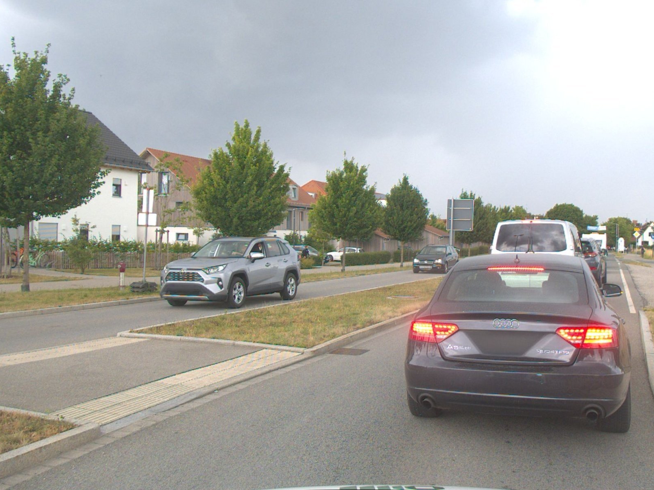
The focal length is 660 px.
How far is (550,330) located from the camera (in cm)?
465

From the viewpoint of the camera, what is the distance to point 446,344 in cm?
496

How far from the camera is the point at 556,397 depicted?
4.54 metres

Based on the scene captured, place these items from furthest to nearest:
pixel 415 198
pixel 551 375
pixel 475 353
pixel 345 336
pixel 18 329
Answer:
pixel 415 198 → pixel 18 329 → pixel 345 336 → pixel 475 353 → pixel 551 375

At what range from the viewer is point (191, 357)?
8.75 meters

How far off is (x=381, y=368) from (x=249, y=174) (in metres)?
21.8

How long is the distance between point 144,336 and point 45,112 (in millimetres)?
11722

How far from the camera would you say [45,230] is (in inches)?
1515

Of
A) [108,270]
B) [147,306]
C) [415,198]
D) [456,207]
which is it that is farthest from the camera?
[456,207]

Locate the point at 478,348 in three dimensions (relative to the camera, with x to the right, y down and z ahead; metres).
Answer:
(1.12, 0.73, 4.83)

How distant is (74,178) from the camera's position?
19156 mm

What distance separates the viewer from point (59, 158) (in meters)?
18.9

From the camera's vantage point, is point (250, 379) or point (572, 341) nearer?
point (572, 341)

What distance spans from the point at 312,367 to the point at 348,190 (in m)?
32.6

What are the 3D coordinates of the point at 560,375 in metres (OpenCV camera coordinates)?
(1.63, 0.87, 4.53)

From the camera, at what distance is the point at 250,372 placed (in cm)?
793

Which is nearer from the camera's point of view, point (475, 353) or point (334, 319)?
point (475, 353)

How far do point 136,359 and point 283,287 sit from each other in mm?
9266

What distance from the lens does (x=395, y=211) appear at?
51.4 meters

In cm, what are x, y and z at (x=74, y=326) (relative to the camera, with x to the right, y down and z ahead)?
(-459, 142, 1226)

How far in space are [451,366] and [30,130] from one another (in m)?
17.3

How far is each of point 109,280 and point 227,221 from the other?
5591mm
